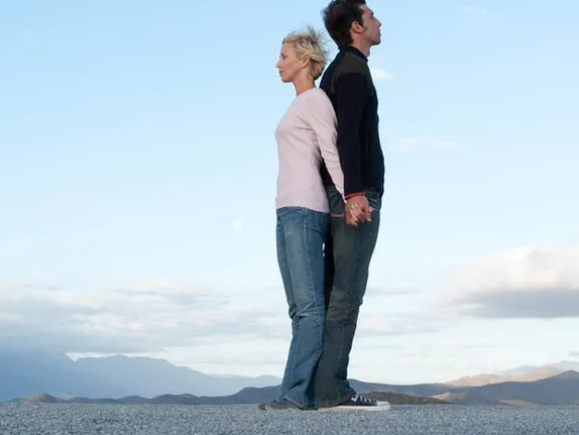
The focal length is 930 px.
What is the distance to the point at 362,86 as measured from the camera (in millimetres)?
5676

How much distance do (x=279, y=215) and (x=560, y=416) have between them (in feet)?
6.69

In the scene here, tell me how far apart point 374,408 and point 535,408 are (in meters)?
1.70

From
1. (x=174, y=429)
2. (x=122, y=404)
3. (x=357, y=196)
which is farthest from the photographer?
(x=122, y=404)

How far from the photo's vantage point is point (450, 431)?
409 cm

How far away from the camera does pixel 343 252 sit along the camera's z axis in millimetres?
5569

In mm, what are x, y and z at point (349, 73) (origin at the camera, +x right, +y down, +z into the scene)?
(373, -896, 5723)

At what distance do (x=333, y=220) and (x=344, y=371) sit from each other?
36.0 inches

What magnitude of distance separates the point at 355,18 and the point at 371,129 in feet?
2.60

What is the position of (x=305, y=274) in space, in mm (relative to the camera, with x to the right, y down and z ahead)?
(94, 336, 5544)

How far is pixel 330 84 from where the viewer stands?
5.84 metres

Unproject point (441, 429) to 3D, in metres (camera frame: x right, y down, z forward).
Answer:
(0.69, 0.96, 4.20)

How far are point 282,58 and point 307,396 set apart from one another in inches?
84.7

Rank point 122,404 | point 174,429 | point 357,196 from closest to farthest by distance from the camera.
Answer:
1. point 174,429
2. point 357,196
3. point 122,404

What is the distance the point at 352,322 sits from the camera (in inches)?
223

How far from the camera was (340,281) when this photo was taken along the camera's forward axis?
18.4 feet

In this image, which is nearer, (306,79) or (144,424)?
(144,424)

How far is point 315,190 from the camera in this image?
560 cm

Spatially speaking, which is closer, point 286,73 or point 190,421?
point 190,421

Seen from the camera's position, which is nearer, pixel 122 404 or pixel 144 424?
pixel 144 424

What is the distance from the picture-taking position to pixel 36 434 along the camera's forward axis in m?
4.05

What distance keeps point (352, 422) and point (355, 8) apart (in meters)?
2.79

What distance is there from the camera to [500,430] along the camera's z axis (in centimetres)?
420
